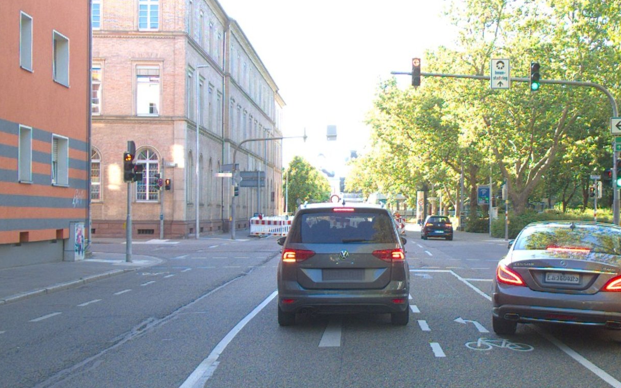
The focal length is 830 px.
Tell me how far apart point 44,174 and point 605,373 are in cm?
1817

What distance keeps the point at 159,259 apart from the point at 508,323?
61.5ft

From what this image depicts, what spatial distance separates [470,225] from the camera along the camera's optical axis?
6524 centimetres

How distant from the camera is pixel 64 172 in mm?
24756

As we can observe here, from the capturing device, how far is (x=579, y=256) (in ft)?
30.2

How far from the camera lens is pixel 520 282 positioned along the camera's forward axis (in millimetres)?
9412

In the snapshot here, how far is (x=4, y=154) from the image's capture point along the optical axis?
20351 mm

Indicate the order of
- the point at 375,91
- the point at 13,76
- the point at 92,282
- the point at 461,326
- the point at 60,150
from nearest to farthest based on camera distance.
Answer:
1. the point at 461,326
2. the point at 92,282
3. the point at 13,76
4. the point at 60,150
5. the point at 375,91

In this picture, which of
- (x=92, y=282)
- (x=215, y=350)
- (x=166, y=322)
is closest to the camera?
(x=215, y=350)

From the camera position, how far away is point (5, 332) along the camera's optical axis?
11.2 meters

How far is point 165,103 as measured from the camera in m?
43.6

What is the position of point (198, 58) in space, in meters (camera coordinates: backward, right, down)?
(-47.37, -6.25, -7.25)

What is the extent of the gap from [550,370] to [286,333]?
11.9 ft

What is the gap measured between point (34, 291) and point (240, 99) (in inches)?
1822

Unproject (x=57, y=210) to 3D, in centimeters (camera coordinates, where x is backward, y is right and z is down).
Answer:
(-2374, -703, 45)

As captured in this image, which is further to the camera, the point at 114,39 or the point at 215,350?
the point at 114,39

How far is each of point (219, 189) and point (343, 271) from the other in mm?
44852

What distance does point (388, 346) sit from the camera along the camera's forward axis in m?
9.41

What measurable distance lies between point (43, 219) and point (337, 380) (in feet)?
55.3

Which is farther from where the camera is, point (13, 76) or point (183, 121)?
point (183, 121)

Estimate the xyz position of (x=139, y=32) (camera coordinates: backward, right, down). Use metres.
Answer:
(-43.82, -8.81, -7.97)

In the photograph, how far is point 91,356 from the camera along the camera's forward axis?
9.26 metres

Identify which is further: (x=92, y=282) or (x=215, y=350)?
(x=92, y=282)
